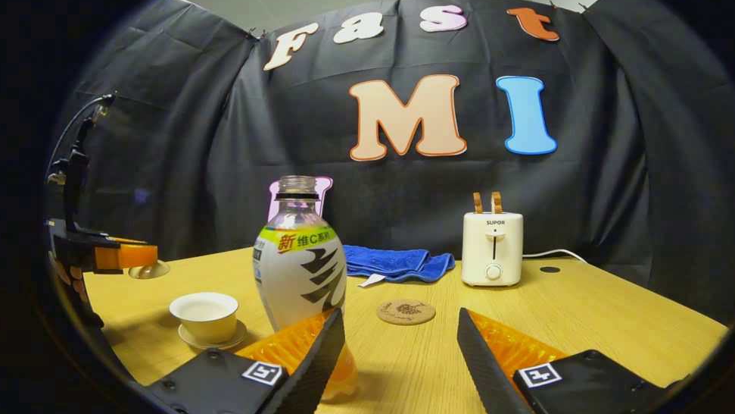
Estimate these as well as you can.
Q: Estimate the camera's range to the round brown coaster near 406,311. Reply in plain English.
A: Somewhere near 37.7 centimetres.
Q: I want to know how far the white toaster near 492,248 is from the camera. Reply in plain English.
A: It's roughly 42.1 centimetres from the lens.
Q: Could you figure out which of the spot at pixel 270,152 and the spot at pixel 536,254 is farther away? Reply in plain English.
A: Probably the spot at pixel 270,152.
Q: Out of the spot at pixel 552,273 and the spot at pixel 456,245, which is closer in? Reply in plain English.
A: The closer one is the spot at pixel 552,273.
Q: So how far away from us is the folded blue towel near 395,263 in this picture? Reply in plain English.
A: Close to 61.7 centimetres.
Q: Estimate depth: the spot at pixel 502,128. Reply in plain English.
A: Maybe 61.5 centimetres.
